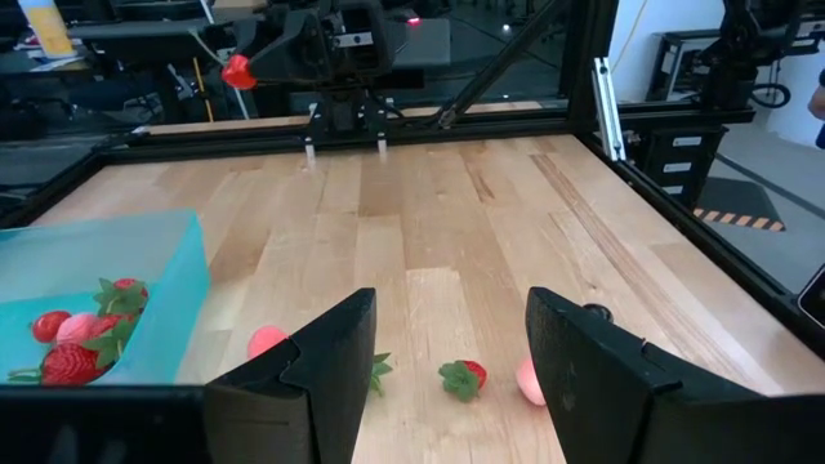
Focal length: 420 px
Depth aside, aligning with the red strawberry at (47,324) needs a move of twenty-nine centimetres left and twelve centimetres down.
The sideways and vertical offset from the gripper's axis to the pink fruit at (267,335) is eleven centimetres left and eleven centimetres down.
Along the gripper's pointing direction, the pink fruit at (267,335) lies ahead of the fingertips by fifteen centimetres.
